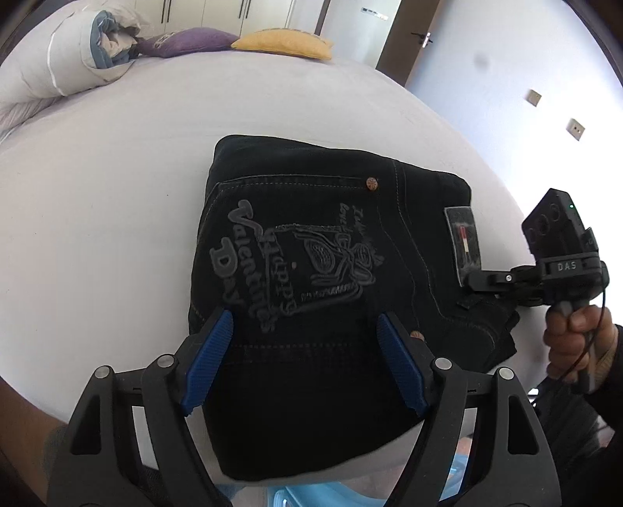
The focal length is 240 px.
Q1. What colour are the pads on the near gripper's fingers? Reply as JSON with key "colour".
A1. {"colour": "blue"}

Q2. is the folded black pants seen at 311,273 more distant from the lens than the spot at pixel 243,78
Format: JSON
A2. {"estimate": false}

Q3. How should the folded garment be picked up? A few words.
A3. Grip several layers, keep it folded

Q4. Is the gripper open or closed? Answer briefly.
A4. Open

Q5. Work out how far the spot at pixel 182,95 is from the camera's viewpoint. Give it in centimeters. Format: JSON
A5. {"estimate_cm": 33.3}

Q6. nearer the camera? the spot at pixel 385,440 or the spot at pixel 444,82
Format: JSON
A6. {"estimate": "spot at pixel 385,440"}

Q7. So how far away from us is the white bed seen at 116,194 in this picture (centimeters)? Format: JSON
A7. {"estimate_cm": 16.8}

